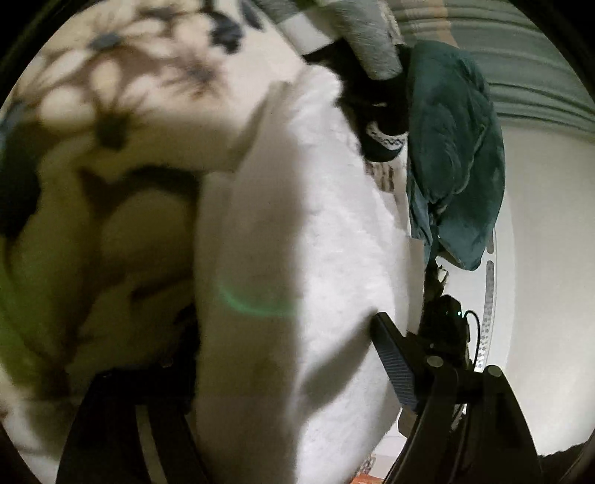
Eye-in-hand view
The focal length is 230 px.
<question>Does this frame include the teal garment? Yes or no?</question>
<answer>Yes.</answer>
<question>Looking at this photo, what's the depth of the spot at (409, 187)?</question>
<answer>Roughly 18.0 in from the viewpoint.</answer>
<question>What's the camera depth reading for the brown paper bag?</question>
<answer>This image doesn't seem to have a brown paper bag in it.</answer>
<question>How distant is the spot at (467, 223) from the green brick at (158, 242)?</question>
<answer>No green brick in view, so I can't say.</answer>
